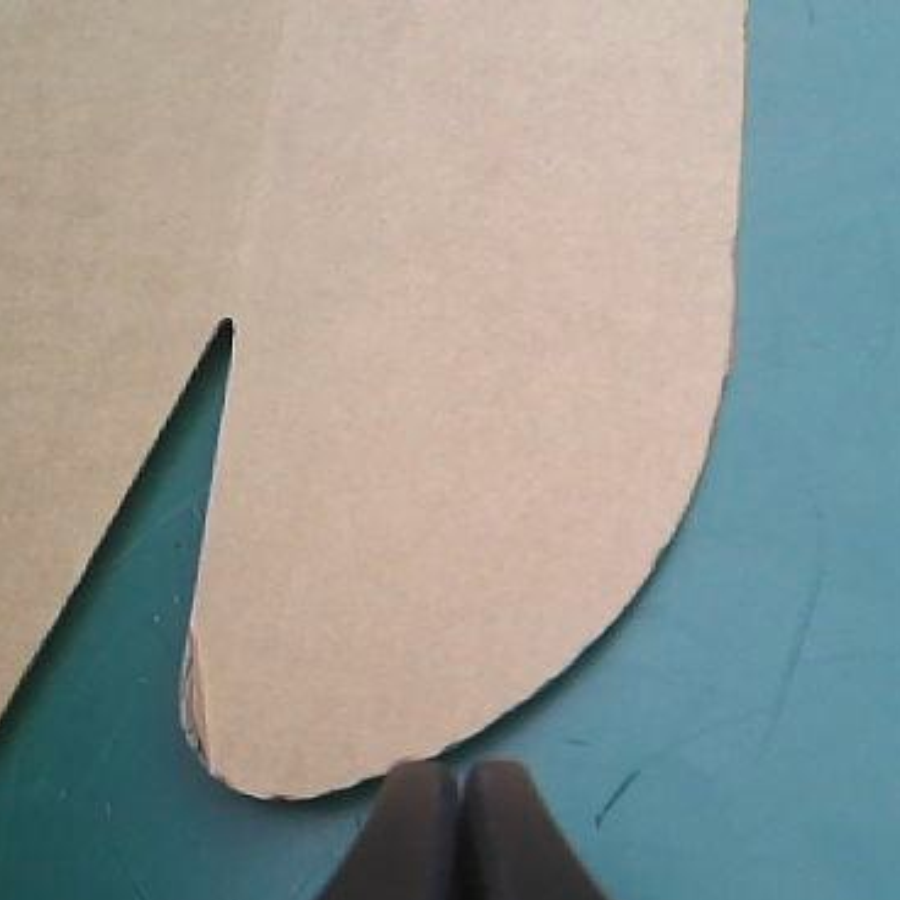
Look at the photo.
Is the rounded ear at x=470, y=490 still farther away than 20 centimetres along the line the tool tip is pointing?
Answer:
no
